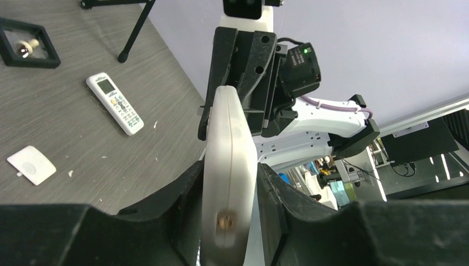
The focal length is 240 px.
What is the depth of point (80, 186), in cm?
37.0
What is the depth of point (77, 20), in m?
0.489
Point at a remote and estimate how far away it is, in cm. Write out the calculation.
Pixel: (100, 82)
Edge pixels: (94, 75), (138, 130)
Span in pixels = √((138 - 94)² + (130 - 75)²) = 70 px
Actual span ≈ 13.1 cm
Depth = focal length × actual span / span in pixels = 240 × 13.1 / 70 = 44.9 cm
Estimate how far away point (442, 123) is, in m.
0.850
